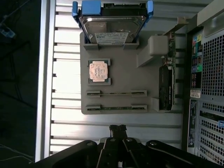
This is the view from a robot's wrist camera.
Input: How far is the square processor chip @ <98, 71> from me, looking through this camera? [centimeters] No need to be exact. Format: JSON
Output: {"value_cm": 33}
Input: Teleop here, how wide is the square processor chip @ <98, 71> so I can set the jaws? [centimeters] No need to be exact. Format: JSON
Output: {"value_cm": 4}
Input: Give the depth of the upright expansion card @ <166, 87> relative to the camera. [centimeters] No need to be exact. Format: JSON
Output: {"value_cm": 28}
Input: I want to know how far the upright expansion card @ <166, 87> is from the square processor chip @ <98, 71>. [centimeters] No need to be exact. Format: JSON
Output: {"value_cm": 16}
